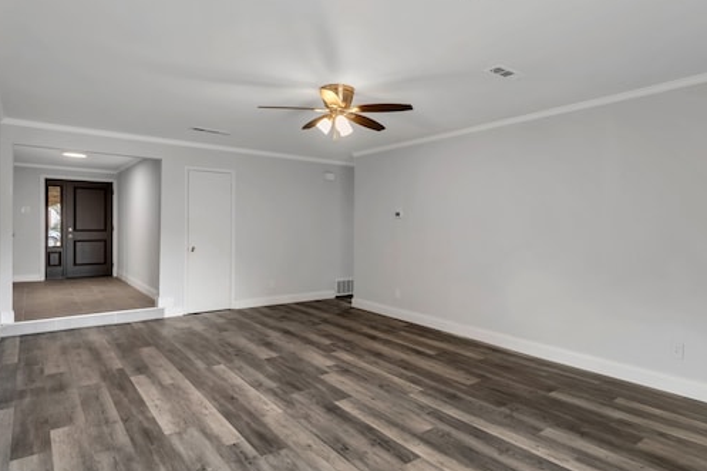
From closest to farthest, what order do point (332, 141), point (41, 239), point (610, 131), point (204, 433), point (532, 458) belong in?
point (532, 458), point (204, 433), point (610, 131), point (332, 141), point (41, 239)

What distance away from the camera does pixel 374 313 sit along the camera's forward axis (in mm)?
6745

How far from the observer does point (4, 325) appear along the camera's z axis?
555cm

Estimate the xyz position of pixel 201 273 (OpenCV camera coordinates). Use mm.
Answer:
(-2299, 579, 6828)

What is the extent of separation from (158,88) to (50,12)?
1.37 meters

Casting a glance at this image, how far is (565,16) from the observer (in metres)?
2.41

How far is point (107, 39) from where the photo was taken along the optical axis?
119 inches

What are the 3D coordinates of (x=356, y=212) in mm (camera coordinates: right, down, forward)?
(70, -391, 7276)

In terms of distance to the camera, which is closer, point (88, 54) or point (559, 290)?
point (88, 54)

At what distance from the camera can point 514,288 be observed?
4.75 metres

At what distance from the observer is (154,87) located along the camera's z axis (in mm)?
4010

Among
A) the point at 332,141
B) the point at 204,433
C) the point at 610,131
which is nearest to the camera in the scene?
the point at 204,433

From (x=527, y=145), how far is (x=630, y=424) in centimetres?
287

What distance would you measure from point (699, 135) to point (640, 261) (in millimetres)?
1148

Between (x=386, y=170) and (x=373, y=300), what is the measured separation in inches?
82.1

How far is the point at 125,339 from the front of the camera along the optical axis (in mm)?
5406

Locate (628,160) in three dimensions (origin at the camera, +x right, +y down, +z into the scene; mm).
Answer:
(2536, -697, 3750)

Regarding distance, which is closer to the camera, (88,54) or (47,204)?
(88,54)

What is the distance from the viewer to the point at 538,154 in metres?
4.49

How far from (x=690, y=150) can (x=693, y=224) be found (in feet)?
2.03

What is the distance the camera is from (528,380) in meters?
3.82

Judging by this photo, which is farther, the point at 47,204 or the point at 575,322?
the point at 47,204

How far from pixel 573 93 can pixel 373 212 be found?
12.1 ft
